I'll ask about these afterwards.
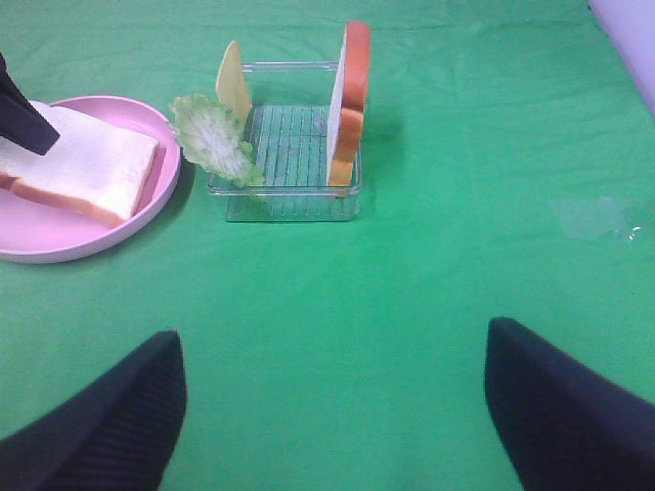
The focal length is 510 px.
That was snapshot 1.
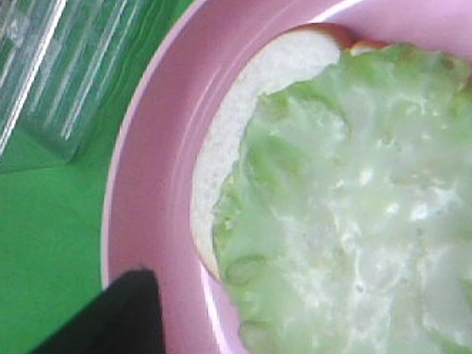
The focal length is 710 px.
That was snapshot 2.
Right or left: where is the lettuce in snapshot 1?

Left.

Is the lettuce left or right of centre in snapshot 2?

Right.

